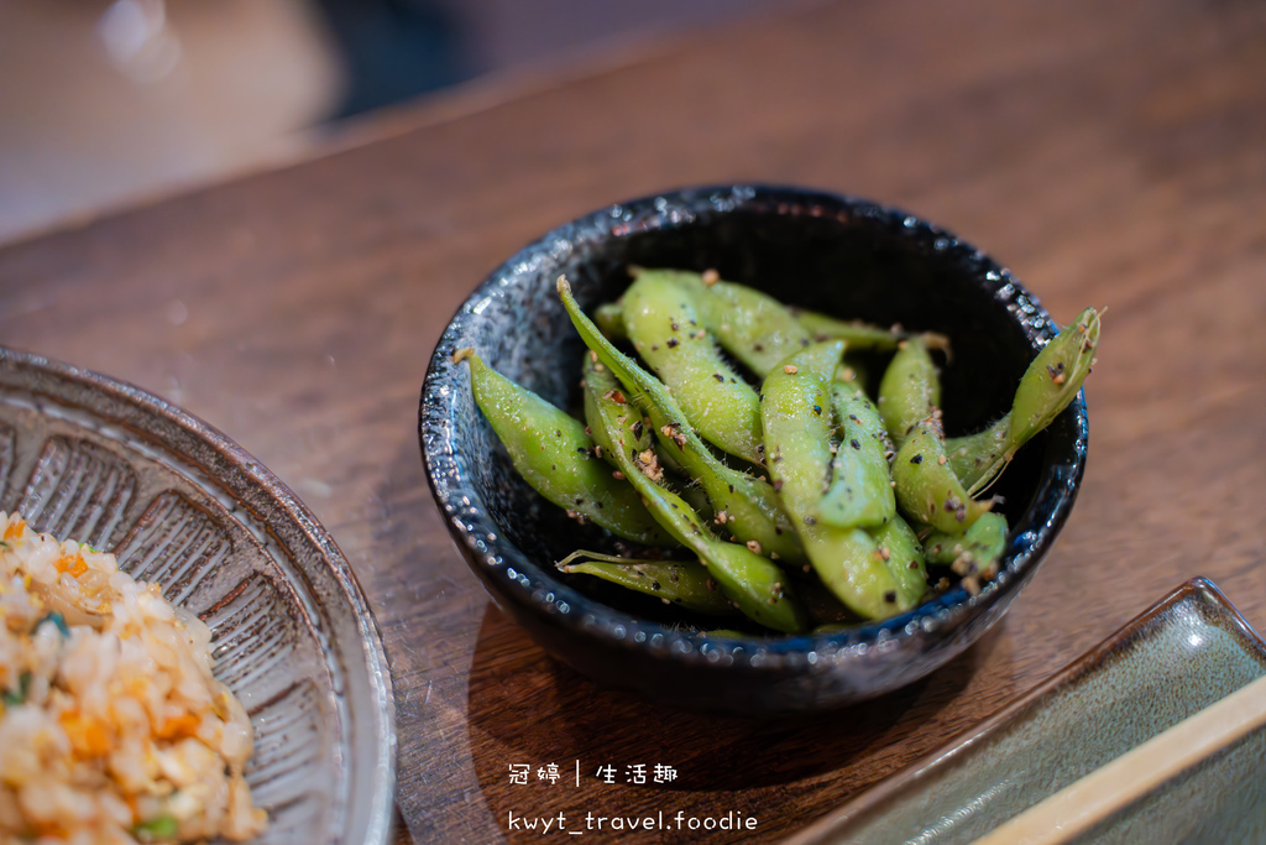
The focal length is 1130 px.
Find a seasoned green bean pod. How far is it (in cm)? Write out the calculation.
Pixel: (688, 452)
Edge pixels: (559, 281), (794, 561)
Size in the image = sqrt((794 - 559)^2 + (561 - 281)^2) = 366 px
Actual size ≈ 6.5 cm
Depth = focal length * actual size / size in the image = 1130 * 6.5 / 366 = 20.1 cm
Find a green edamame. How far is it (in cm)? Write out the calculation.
Pixel: (809, 483)
Edge pixels: (784, 364), (867, 617)
Size in the image = sqrt((867 - 784)^2 + (617 - 364)^2) = 266 px
Actual size ≈ 4.5 cm
Depth = focal length * actual size / size in the image = 1130 * 4.5 / 266 = 19.1 cm
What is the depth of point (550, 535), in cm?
22.4
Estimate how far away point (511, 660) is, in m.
0.22
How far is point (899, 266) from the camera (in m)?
0.24
